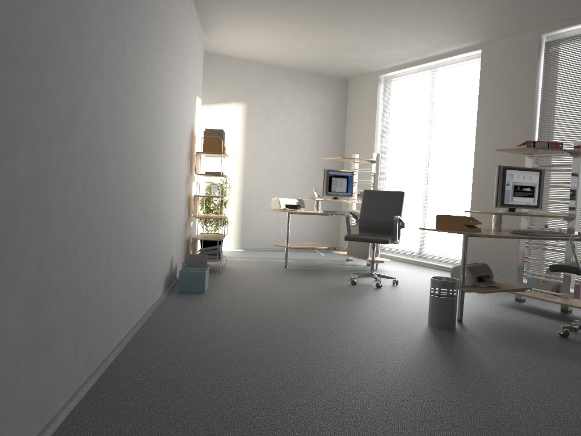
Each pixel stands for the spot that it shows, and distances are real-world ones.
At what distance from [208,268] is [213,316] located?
1202mm

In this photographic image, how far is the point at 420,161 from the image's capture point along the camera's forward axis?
7.61m

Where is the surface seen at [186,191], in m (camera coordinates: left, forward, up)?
(1.17, 5.67, 0.30)

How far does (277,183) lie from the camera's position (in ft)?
27.2

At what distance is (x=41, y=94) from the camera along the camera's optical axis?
1.78 meters

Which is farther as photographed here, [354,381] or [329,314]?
[329,314]

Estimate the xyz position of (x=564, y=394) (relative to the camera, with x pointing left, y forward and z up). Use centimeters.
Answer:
(-143, 263, -92)

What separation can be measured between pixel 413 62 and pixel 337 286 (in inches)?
156

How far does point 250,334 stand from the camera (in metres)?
3.43

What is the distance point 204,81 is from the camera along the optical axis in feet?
24.7

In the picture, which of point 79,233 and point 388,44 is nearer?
point 79,233

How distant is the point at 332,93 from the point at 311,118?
0.62 meters

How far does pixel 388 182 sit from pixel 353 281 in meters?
3.15

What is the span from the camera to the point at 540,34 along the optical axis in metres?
5.79

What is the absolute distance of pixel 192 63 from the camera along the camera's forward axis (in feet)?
18.5

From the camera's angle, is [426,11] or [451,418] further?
[426,11]

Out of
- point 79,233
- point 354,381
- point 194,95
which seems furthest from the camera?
point 194,95

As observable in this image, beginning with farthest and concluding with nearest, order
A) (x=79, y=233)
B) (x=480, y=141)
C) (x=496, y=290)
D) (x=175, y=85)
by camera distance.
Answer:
(x=480, y=141) → (x=175, y=85) → (x=496, y=290) → (x=79, y=233)

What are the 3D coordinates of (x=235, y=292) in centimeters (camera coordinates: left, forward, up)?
(53, 479, -71)

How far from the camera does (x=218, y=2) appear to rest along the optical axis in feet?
18.0

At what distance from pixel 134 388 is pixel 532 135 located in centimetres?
525

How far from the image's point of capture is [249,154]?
7980 mm

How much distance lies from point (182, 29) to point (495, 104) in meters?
3.90
